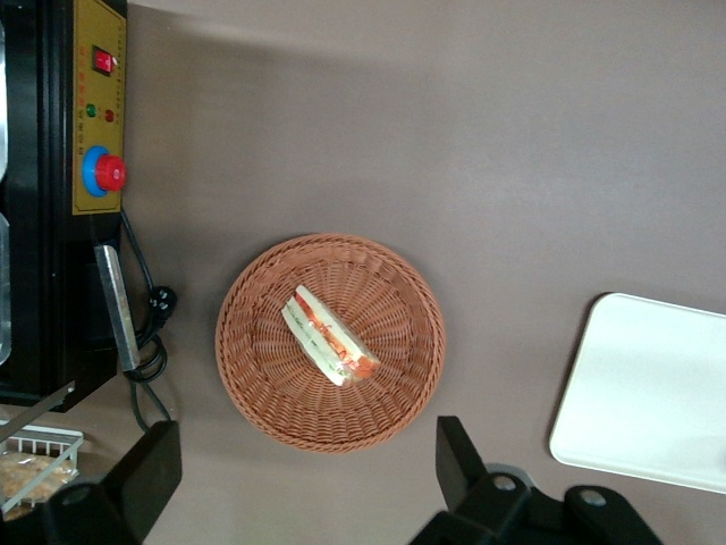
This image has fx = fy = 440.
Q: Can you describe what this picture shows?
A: A robot gripper is above a grey surface with a sandwich in a round wicker basket, a white tray to the right, and a black appliance with a yellow control panel to the left.
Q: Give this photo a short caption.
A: Sandwich in a round wicker basket
Q: Looking at the gripper, is the sandwich near <326, 335> off to its left or its right? Reply in plain English.
A: Confirmed: left.
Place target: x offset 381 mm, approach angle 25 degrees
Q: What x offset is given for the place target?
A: The x offset is 381 mm.
